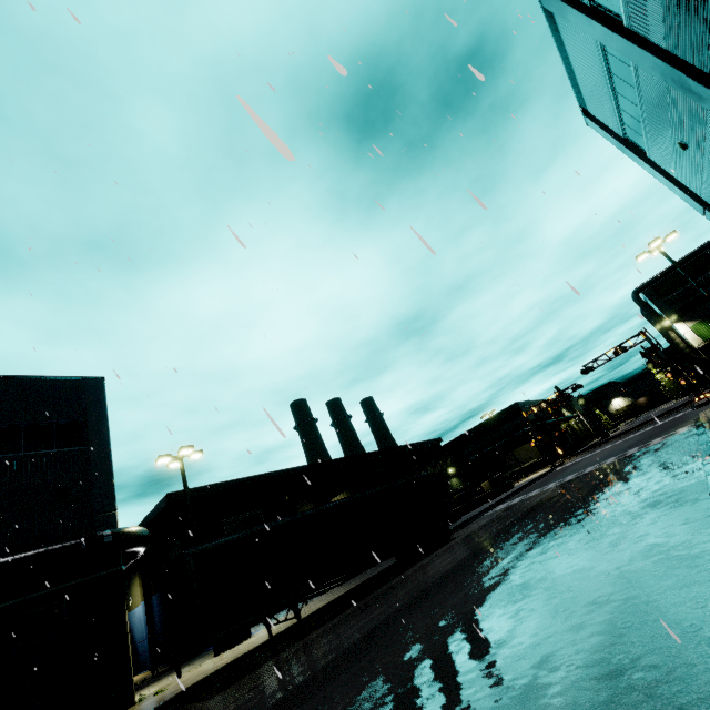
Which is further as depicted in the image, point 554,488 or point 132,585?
point 132,585

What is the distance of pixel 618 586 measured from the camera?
5.13 metres

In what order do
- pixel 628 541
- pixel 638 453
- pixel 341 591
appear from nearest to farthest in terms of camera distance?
1. pixel 628 541
2. pixel 341 591
3. pixel 638 453

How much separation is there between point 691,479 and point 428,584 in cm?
792

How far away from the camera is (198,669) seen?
49.5 feet

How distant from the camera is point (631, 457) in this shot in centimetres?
1927

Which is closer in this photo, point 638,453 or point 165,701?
point 165,701

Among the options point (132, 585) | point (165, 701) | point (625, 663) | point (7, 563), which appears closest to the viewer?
point (625, 663)

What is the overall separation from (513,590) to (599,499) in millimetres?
7117

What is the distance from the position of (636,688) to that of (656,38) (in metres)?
14.4

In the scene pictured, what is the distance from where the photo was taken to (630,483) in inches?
485

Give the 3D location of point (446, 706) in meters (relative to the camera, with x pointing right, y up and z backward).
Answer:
(1.08, -4.14, -4.18)

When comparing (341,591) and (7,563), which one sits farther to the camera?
(341,591)

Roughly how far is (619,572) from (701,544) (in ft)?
3.91

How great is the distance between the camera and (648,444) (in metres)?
21.9

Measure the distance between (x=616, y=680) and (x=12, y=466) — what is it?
21438 millimetres

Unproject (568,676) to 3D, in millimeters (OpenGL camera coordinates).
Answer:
(2211, -3325, -3676)

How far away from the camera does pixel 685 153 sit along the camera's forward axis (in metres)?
13.1

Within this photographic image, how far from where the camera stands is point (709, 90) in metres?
9.06

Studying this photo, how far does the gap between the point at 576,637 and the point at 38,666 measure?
1854 centimetres

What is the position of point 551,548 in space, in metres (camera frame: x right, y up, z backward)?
(4.88, -4.80, -8.80)

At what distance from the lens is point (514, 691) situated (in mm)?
3848

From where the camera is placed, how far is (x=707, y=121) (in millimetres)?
10570
